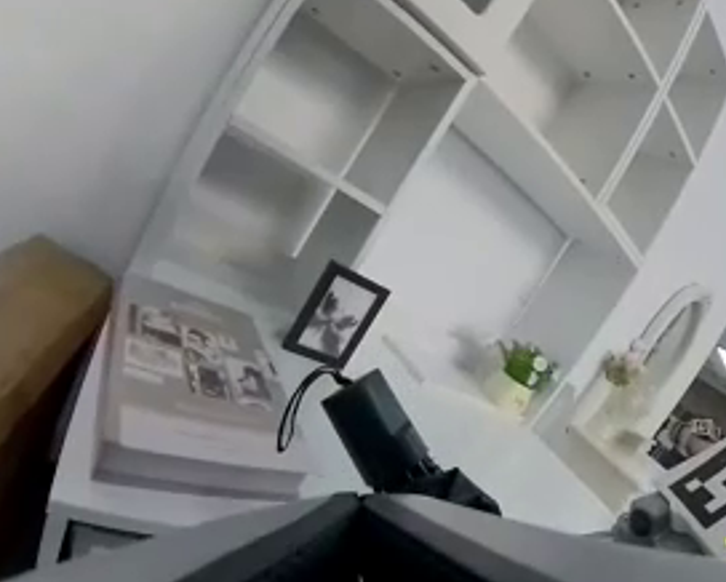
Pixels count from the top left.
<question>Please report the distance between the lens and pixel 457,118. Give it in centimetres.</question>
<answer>79.6 centimeters</answer>
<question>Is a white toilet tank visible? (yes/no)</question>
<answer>No</answer>
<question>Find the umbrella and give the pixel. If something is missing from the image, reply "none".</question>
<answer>401,441</answer>
